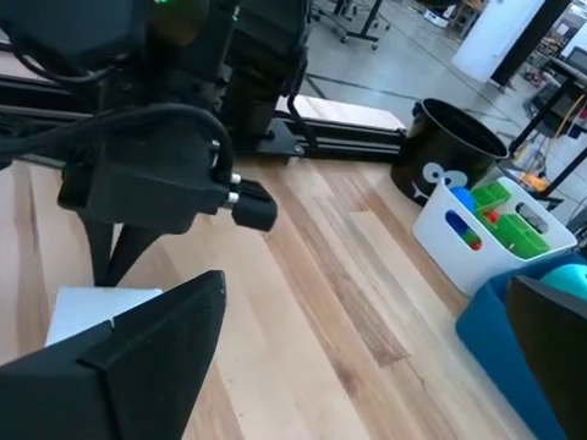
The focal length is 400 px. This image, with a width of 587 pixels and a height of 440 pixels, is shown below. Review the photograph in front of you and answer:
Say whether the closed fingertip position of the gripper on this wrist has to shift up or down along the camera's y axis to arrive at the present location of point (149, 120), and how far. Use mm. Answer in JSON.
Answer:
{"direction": "up", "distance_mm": 68}

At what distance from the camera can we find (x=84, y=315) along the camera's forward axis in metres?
0.252

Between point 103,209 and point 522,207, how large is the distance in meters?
0.568

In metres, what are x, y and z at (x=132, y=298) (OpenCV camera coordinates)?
(-0.105, 0.052, 0.272)

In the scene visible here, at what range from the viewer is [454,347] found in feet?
1.253

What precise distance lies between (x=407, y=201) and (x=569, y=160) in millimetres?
3534

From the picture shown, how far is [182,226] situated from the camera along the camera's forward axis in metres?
0.204

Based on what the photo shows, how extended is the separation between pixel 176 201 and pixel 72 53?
0.236ft

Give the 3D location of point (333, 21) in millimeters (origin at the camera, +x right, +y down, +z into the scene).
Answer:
(475, -2340, 4662)

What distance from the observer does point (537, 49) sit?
464.3cm

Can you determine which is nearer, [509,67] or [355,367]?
[355,367]

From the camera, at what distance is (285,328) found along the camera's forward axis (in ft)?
1.066

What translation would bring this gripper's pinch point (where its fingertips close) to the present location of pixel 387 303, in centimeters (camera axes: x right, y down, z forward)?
(7.4, 6.5, 28.4)

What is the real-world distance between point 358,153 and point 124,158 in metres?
0.447

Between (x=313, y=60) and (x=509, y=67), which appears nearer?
(x=313, y=60)

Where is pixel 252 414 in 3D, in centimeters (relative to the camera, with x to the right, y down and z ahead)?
(-2.7, 12.9, 26.4)

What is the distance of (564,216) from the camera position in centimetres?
317.0

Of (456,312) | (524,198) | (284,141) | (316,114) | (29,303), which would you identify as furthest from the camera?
(316,114)

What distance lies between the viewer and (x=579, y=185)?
3.207 metres

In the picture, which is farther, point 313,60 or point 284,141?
point 313,60

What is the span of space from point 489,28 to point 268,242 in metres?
5.674

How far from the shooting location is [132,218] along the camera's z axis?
0.194 m

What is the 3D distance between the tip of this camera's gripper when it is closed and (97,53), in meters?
0.130

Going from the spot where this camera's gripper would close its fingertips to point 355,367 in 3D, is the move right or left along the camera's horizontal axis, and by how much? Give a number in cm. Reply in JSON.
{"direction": "right", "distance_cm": 3.0}

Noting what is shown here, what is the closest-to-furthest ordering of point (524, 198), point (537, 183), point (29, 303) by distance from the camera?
point (29, 303) → point (524, 198) → point (537, 183)

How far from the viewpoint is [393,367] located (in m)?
0.336

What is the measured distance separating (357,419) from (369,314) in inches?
4.14
